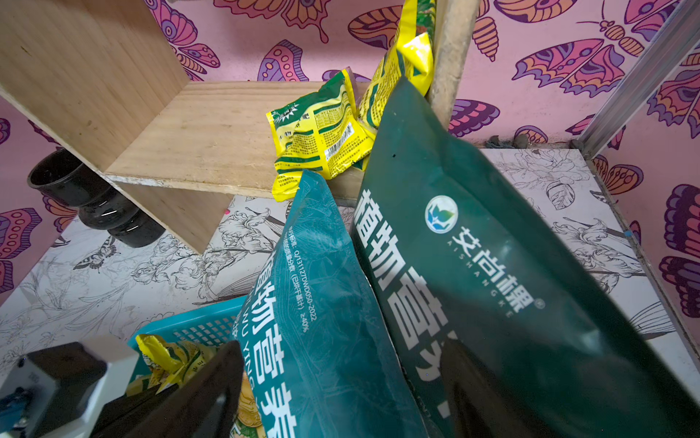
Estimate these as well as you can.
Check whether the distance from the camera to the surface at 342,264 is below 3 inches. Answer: no
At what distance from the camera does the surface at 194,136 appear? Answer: 12.6 inches
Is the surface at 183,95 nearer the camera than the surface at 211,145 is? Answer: no
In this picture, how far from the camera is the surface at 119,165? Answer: 12.0 inches
